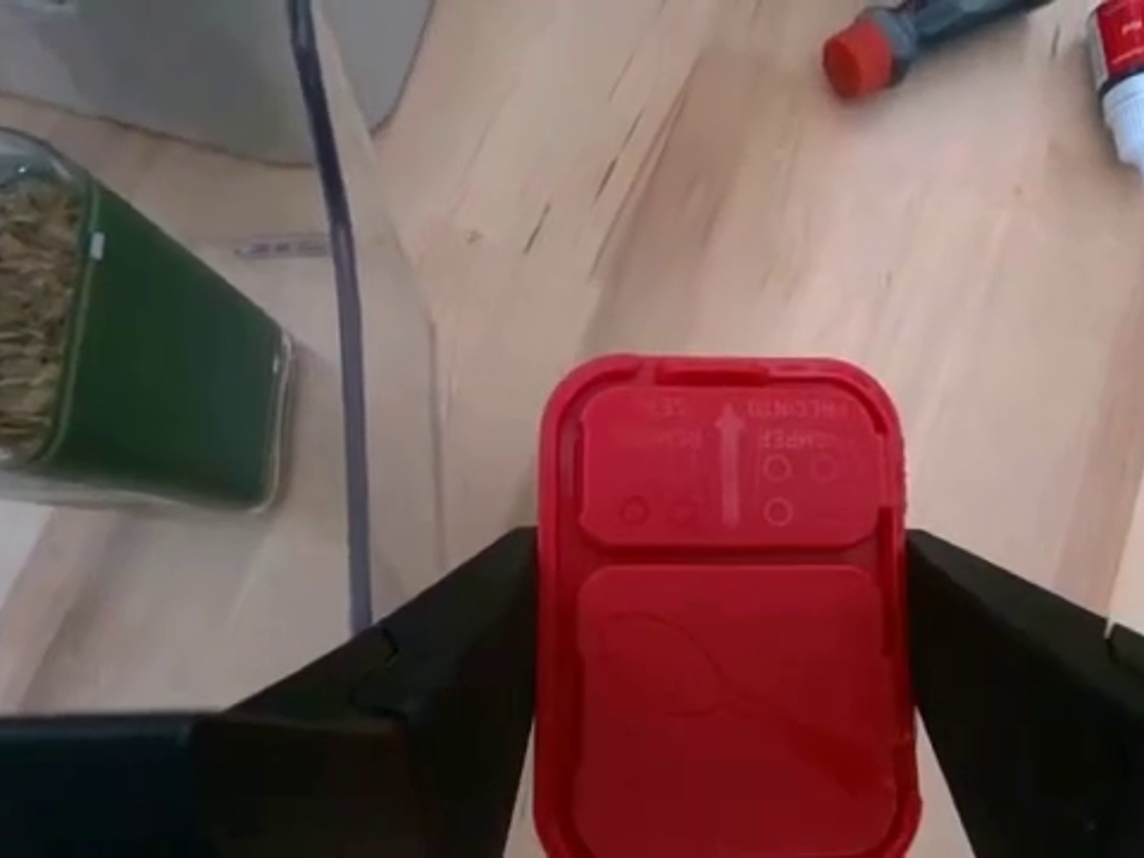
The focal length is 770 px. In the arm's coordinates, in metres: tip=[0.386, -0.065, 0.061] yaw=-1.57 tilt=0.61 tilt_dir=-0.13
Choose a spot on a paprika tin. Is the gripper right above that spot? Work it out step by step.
Paprika tin: at (720, 606)
Going straight down, the gripper lands at: (723, 570)
Offset right in the image ≈ -0.003 m
Offset up in the image ≈ -0.005 m
Image right, in the arm's axes = (cos(yaw), sin(yaw)) = (cos(-1.57), sin(-1.57)) = (0.001, -1.000)
Image up, in the arm's axes = (-sin(yaw), cos(yaw)) = (1.000, 0.001)
Move = offset right × image right + offset up × image up = -0.003 × (0.001, -1.000) + (-0.005) × (1.000, 0.001) = (-0.005, 0.003) m
New position = tip + move = (0.386, -0.065) + (-0.005, 0.003) = (0.381, -0.062) m
Distance to move = √((-0.005)² + 0.003²) = 0.006 m
Lined up (within 0.02 m)? 0.006 < 0.02, so yes
